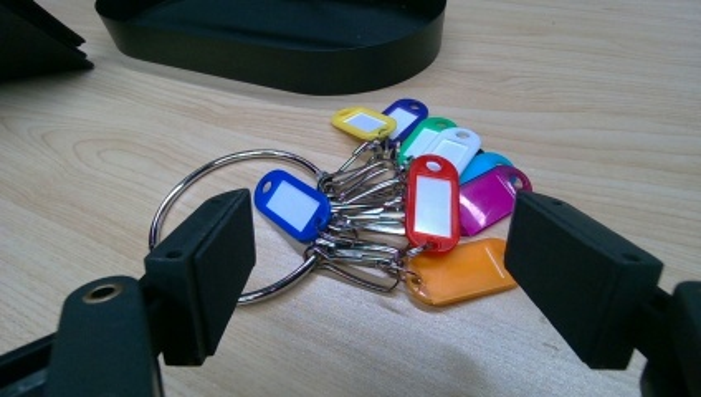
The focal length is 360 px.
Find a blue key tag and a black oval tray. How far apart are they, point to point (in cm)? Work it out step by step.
Blue key tag: at (295, 205), depth ≈ 15.3 cm
Black oval tray: at (202, 42), depth ≈ 23.6 cm
Offset across the image ≈ 13.0 cm
Depth offset = 23.6 - 15.3 = 8.3 cm
Total distance = sqrt(offset across the image^2 + depth offset^2) = sqrt(13.0^2 + 8.3^2) = 15.4 cm
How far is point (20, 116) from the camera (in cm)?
23.5
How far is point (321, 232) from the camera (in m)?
0.14
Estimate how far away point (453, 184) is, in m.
0.15
